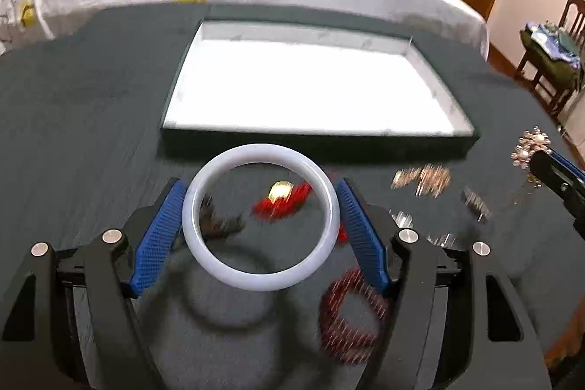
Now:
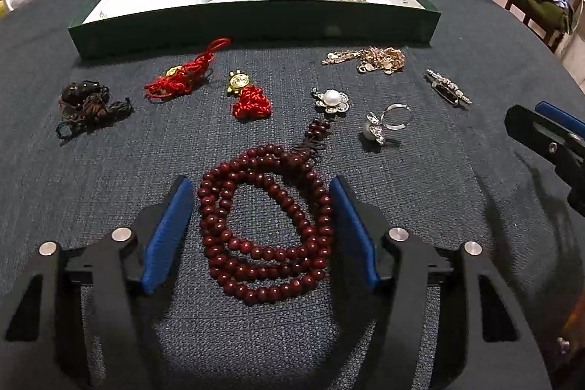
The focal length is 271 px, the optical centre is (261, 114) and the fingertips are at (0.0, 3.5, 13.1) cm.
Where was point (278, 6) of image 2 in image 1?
[364, 140]
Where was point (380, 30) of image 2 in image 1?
[433, 150]
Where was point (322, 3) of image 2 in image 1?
[397, 138]
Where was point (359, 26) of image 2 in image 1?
[419, 149]
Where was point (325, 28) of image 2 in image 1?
[395, 153]
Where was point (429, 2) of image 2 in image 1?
[471, 118]
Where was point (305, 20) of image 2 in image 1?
[382, 148]
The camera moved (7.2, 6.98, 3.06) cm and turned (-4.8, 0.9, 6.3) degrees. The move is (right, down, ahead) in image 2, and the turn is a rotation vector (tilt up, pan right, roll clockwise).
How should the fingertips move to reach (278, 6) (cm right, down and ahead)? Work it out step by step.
Match in image 1: (364, 140)
Lens distortion: small
Without the rotation = (364, 140) rotated by (4.8, -0.9, -6.3) degrees = (360, 106)
Shift in y = 106 - 6 = 100 px
Pixels from centre = 106 - 114 = -8 px
Depth = (focal length * move down - pixels from centre * move ahead) / shift = (271 * 6.98 - (-8) * 3.06) / 100 = (1891.58 - (-24.48)) / 100 = 1916.06 / 100 = 19.2 cm
Right of the camera: about 1.3 cm
Down from the camera: about -8.1 cm
From the fingertips = (right, down, depth) - fingertips = (1.3, -8.1, 19.2) - (0.0, 3.5, 13.1) = (1.3, -11.6, 6.1) cm
Between the fingers? no
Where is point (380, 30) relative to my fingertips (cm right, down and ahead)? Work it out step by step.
Match in image 1: (433, 150)
Lens distortion: too large to triangulate
Depth by eye: about 20.6 cm
Right of the camera: about 10.1 cm
Down from the camera: about -7.2 cm
From the fingertips = (right, down, depth) - fingertips = (10.1, -7.2, 20.6) - (0.0, 3.5, 13.1) = (10.1, -10.7, 7.5) cm
Between the fingers? no
